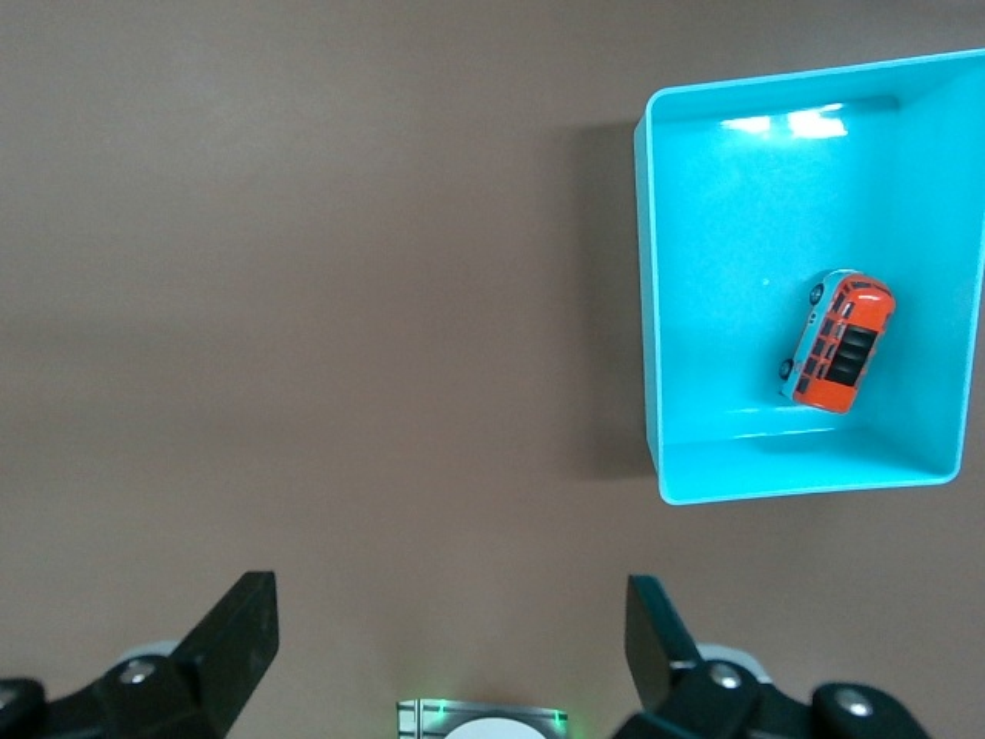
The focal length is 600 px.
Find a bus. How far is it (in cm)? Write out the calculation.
Location: (834, 344)
Opposite edges: (808, 407), (864, 274)
Size in the image = sqrt((864 - 808)^2 + (407 - 274)^2) = 144 px
Physical size: about 12.2 cm
Depth = focal length * physical size / size in the image = 600 * 12.2 / 144 = 50.8 cm
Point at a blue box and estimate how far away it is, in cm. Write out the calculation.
Location: (654, 308)
Opposite edges: (807, 71), (825, 492)
Size in the image = sqrt((825 - 807)^2 + (492 - 71)^2) = 421 px
Physical size: about 31.8 cm
Depth = focal length * physical size / size in the image = 600 * 31.8 / 421 = 45.3 cm
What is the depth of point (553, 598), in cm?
63.7
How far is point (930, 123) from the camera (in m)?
0.466
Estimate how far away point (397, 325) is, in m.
0.562
